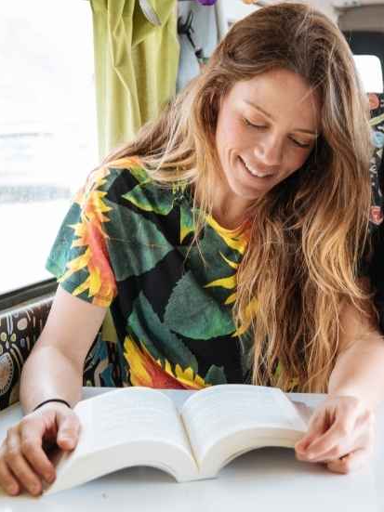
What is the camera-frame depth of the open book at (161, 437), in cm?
110.0
